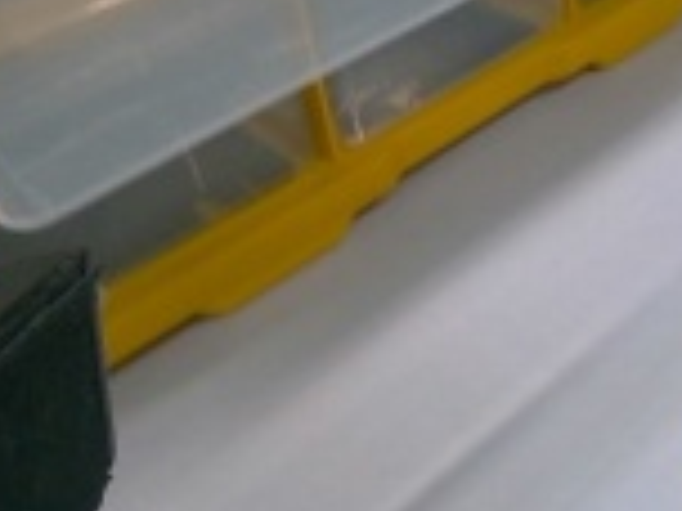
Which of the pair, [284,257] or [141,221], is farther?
[284,257]

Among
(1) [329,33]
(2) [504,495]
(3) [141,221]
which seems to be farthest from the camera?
(3) [141,221]

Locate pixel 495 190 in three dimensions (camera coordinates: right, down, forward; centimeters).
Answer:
(5.7, -2.4, 34.8)

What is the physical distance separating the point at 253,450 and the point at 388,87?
135 millimetres

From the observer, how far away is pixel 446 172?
1.190 feet

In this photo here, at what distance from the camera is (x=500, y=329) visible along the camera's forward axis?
0.297 metres

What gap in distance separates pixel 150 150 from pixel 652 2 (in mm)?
279

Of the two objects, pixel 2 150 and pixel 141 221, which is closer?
pixel 2 150

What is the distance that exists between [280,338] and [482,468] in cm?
8.3

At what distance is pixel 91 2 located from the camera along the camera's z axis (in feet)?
0.579

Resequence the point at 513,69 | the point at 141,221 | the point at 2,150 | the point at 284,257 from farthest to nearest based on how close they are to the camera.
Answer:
the point at 513,69, the point at 284,257, the point at 141,221, the point at 2,150

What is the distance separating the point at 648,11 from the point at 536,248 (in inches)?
5.48

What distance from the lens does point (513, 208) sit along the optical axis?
0.339 m

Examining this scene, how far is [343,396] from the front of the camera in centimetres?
28.9

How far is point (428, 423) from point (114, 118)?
0.134 m

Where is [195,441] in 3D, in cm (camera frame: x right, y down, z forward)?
(-4.0, 5.3, 28.8)

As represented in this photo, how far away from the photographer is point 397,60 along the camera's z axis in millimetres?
340

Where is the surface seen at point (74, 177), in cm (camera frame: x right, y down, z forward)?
(-4.7, -1.4, 18.1)

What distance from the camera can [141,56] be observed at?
0.183 m

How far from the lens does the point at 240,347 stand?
313mm

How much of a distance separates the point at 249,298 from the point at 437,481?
0.324 ft

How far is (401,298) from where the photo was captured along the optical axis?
1.037 ft

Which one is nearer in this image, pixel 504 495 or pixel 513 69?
pixel 504 495
